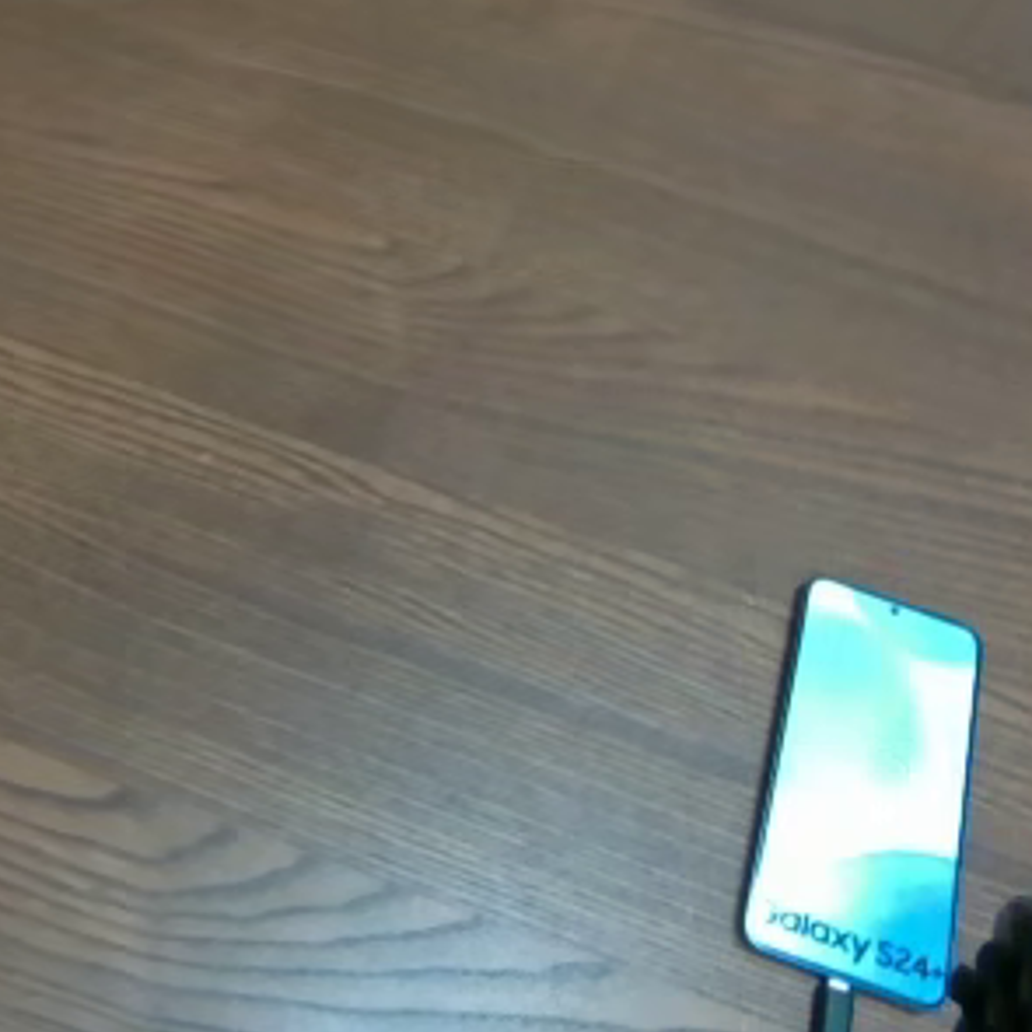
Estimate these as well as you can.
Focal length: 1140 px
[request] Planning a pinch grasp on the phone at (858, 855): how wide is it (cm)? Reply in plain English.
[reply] Approximately 7.7 cm.
